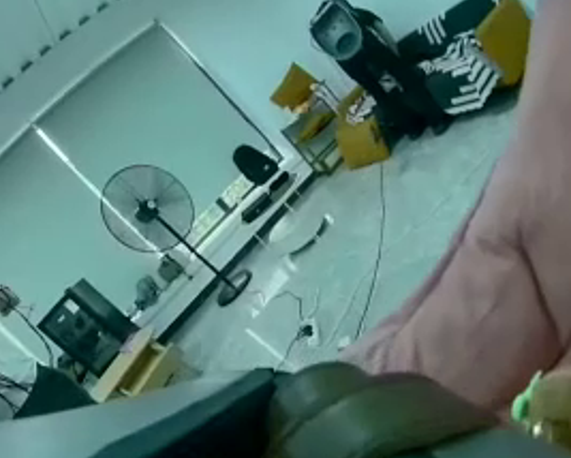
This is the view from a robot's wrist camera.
<question>Depth to the surface at (84, 56), please.</question>
<answer>about 2.65 m</answer>
<question>If I'm looking through this camera, how far away is the surface at (234, 292)?</question>
<answer>about 2.76 m</answer>
<question>Give an estimate of the distance between the surface at (148, 125) and the surface at (362, 317).</question>
<answer>about 2.86 m</answer>
